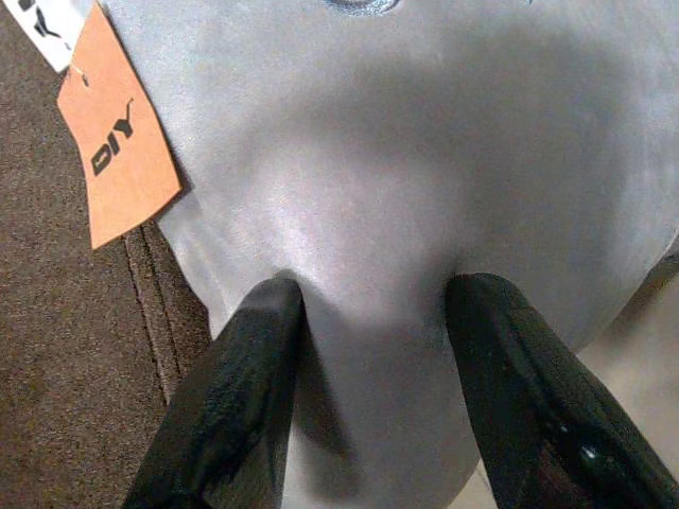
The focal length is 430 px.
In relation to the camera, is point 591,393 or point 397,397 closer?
point 591,393

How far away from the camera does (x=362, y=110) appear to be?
0.10 metres

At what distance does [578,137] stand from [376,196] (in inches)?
2.76

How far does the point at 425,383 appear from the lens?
10.0 centimetres

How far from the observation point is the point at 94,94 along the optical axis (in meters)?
0.12

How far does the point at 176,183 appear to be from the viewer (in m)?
0.11

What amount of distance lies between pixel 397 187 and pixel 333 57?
0.108 ft

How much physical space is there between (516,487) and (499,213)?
6.1 centimetres

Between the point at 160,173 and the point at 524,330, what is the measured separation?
0.309 feet

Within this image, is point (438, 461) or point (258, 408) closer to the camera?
point (258, 408)

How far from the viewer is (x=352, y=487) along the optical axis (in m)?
0.10

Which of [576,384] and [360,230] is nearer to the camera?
[576,384]

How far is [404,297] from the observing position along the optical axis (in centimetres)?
9.5

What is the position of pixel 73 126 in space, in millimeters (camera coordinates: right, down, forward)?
(-83, -40, 133)

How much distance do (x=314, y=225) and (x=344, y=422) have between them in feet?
0.15

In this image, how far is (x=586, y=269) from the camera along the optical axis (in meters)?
0.13

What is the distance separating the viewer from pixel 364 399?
0.10 m

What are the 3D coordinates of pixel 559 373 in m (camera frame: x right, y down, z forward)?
(0.033, 0.018, 0.064)

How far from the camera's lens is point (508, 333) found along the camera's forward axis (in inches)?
2.87

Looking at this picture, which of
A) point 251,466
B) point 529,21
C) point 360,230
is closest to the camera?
point 251,466

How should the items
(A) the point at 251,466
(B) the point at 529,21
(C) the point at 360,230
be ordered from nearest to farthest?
1. (A) the point at 251,466
2. (C) the point at 360,230
3. (B) the point at 529,21

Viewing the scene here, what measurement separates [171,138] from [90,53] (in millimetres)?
39

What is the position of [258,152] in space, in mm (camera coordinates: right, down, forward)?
(-19, -23, 99)
